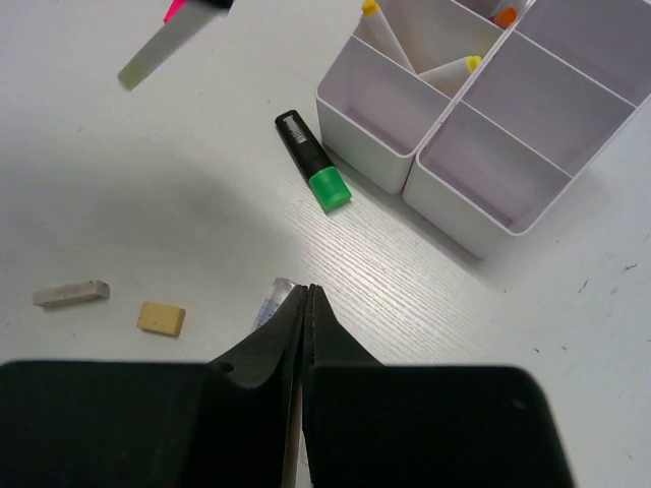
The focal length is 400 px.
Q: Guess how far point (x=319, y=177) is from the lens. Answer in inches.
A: 13.7 inches
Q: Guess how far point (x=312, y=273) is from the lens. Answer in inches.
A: 13.4 inches
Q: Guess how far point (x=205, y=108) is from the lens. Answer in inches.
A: 15.4 inches
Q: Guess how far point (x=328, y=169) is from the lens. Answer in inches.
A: 13.8 inches
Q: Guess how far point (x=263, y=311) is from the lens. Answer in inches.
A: 12.4 inches
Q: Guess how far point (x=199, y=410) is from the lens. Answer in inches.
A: 1.3 inches
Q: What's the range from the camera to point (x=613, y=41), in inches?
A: 10.6 inches
